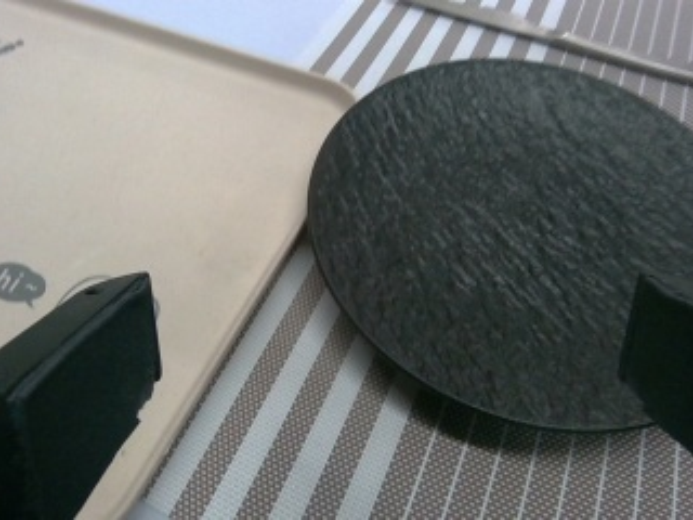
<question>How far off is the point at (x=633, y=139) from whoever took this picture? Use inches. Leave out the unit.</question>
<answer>9.8</answer>
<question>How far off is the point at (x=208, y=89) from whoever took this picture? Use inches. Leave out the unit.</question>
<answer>11.6</answer>
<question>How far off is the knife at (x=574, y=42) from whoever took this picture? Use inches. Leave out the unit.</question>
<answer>12.4</answer>
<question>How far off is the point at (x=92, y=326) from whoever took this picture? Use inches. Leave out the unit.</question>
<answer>2.8</answer>
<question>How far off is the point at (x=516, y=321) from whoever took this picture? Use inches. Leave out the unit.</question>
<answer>7.9</answer>
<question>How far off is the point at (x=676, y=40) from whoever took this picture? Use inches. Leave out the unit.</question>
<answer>12.7</answer>
